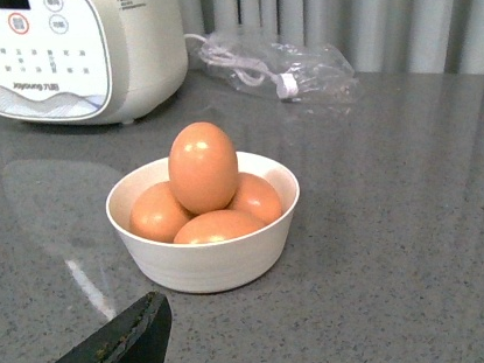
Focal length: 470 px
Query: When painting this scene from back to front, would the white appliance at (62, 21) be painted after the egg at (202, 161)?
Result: no
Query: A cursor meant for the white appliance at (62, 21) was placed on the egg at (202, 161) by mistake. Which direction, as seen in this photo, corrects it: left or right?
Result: left
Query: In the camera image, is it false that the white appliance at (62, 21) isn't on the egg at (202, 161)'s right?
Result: no
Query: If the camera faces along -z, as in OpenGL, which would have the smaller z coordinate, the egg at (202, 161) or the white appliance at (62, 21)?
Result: the white appliance
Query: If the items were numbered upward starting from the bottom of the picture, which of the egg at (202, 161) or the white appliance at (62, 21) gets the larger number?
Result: the white appliance
